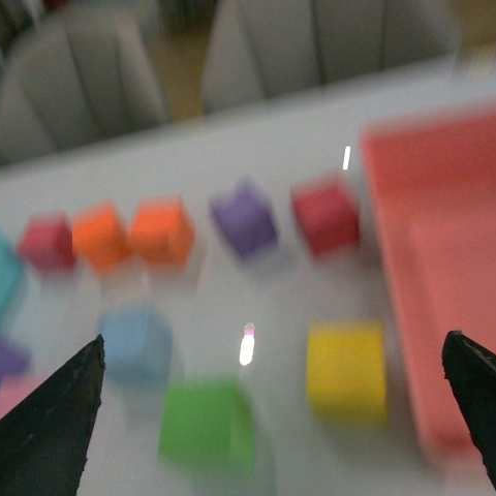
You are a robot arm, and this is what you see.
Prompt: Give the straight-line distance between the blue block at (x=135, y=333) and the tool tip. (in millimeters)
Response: 320 mm.

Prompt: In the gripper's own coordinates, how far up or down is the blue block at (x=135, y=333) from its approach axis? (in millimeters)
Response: 199 mm down.

